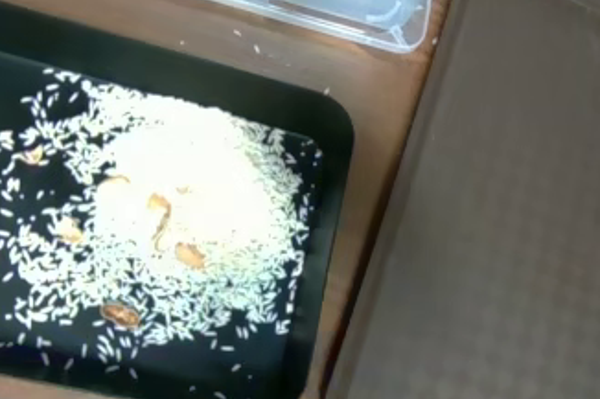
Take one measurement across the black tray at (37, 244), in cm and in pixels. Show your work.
Actual size ≈ 19.3 cm
Opposite edges: (13, 374), (80, 26)
Size in pixels = sqrt((80 - 13)^2 + (374 - 26)^2) = 354 px
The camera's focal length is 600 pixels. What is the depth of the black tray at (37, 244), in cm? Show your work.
Distance = focal length * actual size / size in pixels = 600 * 19.3 / 354 = 32.7 cm
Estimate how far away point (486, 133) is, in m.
0.418
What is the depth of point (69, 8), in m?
0.369
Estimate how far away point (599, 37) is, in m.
0.471
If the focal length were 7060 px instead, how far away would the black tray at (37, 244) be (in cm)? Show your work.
Distance = focal length * actual size / size in pixels = 7060 * 19.3 / 354 = 384.9 cm
